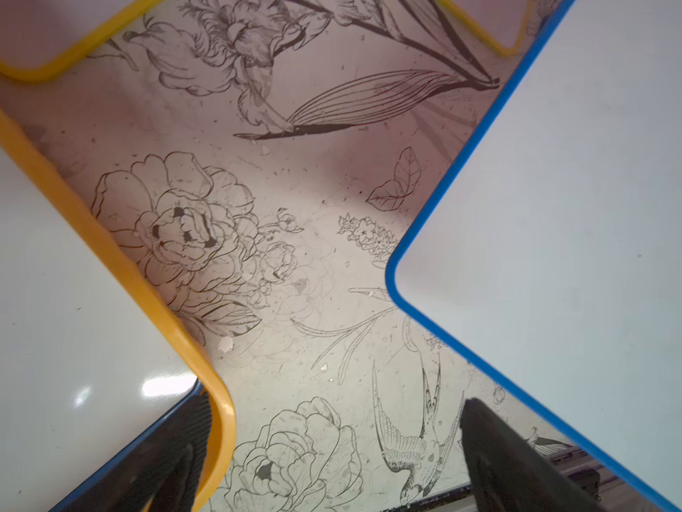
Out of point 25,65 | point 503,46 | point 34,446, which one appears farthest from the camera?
point 503,46

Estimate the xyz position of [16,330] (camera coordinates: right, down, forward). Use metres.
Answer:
(-0.196, 0.042, 0.171)

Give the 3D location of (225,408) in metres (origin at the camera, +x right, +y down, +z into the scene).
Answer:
(-0.071, 0.087, 0.177)

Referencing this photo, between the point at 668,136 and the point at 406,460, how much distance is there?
0.321 meters

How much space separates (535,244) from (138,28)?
256 millimetres

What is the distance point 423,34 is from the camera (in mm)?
259

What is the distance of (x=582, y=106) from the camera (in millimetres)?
115

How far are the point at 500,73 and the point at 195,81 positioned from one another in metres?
0.293

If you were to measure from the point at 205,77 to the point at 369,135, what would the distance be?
13.1cm

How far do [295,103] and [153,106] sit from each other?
97 mm

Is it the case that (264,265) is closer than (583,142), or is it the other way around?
(583,142)

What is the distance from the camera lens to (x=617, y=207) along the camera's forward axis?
0.394ft

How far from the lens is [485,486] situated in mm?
84

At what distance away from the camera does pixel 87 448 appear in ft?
0.623

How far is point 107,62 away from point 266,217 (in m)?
0.131

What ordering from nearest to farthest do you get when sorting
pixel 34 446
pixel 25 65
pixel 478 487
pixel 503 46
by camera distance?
pixel 478 487
pixel 25 65
pixel 34 446
pixel 503 46

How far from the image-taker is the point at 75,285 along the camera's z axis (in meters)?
0.181

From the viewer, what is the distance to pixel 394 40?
9.81 inches

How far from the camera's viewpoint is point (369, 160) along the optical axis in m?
0.253

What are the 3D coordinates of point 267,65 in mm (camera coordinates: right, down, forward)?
(-55, -133, 212)

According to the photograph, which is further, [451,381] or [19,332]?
[451,381]

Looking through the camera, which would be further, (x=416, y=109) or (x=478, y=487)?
(x=416, y=109)

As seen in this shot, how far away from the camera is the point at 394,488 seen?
30.8 centimetres
